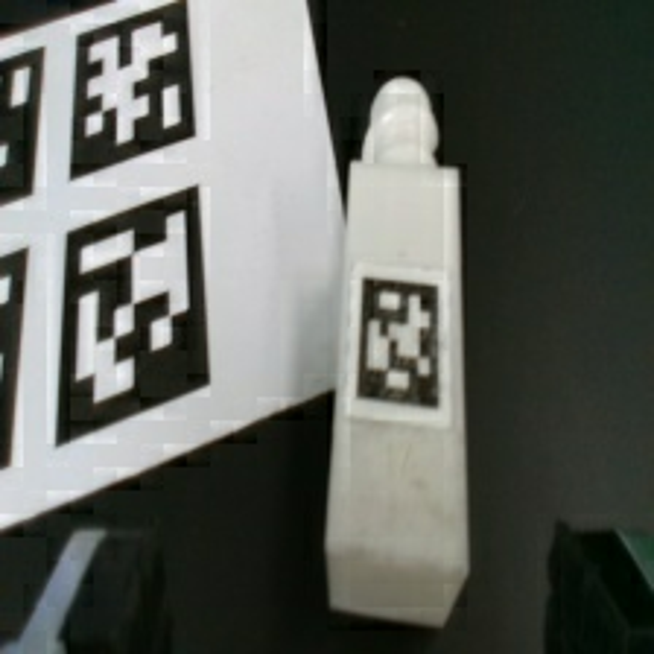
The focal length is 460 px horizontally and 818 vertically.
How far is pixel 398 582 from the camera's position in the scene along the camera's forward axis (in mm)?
102

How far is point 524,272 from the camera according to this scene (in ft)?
0.500

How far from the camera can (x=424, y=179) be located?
127mm

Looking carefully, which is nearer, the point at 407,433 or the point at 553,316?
the point at 407,433

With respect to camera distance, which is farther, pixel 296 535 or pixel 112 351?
pixel 112 351

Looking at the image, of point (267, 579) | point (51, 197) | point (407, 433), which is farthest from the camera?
point (51, 197)

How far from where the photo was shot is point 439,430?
10.5 centimetres

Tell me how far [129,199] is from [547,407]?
5.77 inches

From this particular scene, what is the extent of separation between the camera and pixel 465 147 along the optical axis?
0.170 m

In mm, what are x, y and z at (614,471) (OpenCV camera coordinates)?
(80, 24, 131)

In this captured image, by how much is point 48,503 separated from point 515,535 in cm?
13.3

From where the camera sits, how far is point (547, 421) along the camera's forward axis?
5.36 inches

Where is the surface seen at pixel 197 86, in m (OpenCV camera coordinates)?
(-0.054, -0.053, 0.185)

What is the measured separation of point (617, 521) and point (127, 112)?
7.29 inches

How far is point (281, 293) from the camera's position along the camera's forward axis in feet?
0.503

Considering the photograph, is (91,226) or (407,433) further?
(91,226)

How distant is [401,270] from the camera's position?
119mm

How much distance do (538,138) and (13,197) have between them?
0.195 metres

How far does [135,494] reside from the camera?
0.135 metres

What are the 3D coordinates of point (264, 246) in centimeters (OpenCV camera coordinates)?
(-2.3, -1.5, 16.0)

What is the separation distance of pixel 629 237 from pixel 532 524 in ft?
0.230

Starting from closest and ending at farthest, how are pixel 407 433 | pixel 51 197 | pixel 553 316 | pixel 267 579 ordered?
1. pixel 407 433
2. pixel 267 579
3. pixel 553 316
4. pixel 51 197
